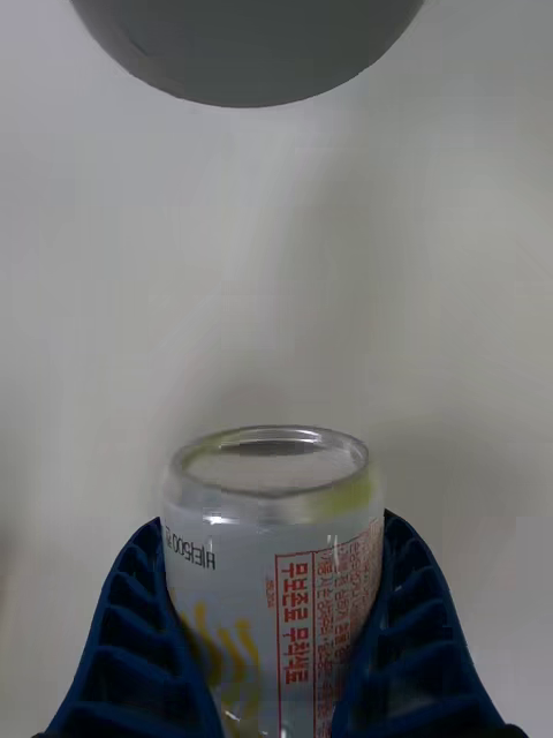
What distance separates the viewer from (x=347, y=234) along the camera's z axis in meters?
0.175

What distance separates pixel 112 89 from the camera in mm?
183

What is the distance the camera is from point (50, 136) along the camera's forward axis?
182 millimetres

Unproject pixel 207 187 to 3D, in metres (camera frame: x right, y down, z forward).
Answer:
(-0.026, -0.072, 0.178)

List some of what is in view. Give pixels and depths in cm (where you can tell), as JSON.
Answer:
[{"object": "can", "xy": [271, 542]}, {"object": "gray bin", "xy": [248, 46], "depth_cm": 15.1}]

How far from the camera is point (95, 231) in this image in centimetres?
17.7

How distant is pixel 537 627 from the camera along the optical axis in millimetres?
159

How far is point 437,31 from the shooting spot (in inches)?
7.17

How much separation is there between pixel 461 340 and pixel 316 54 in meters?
0.117

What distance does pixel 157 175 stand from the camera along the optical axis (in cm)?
17.9

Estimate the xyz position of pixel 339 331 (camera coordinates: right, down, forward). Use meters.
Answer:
(0.024, -0.015, 0.171)

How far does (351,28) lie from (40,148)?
12.8cm

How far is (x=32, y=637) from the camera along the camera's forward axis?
0.531 ft

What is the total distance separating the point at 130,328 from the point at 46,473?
6.3 centimetres

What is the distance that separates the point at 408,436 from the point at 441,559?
0.046 m
